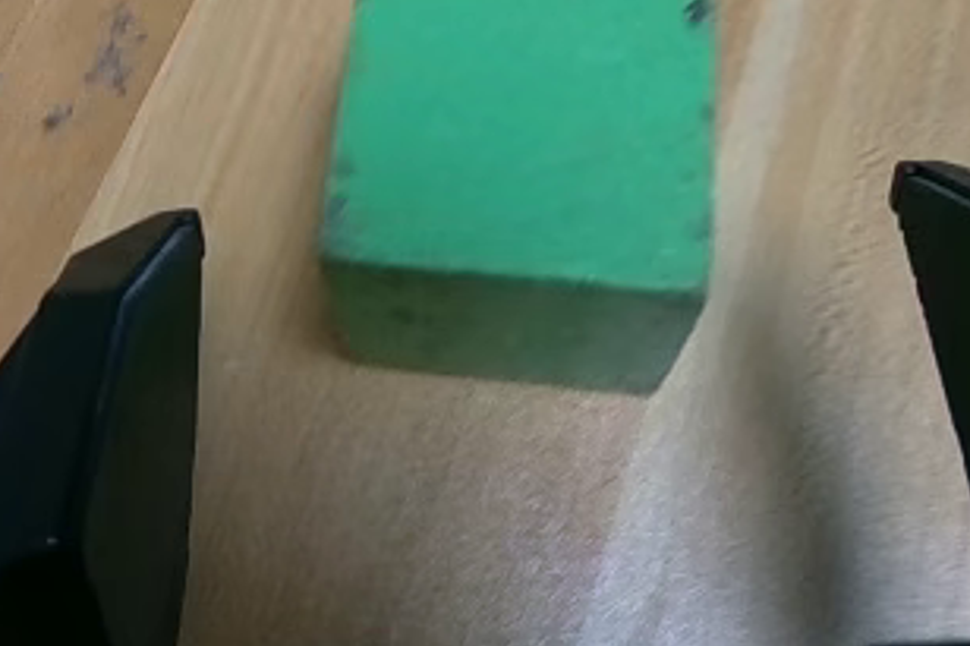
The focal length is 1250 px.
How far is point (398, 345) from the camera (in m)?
0.15
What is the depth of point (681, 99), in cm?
13.4
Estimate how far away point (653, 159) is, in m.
0.13
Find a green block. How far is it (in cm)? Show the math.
Location: (521, 159)
Opposite edges: (334, 151), (711, 180)
Size in the image = √((711 - 334)² + (180 - 151)²) = 378 px
Physical size ≈ 4.0 cm
Depth = focal length × physical size / size in the image = 1250 × 4.0 / 378 = 13.2 cm
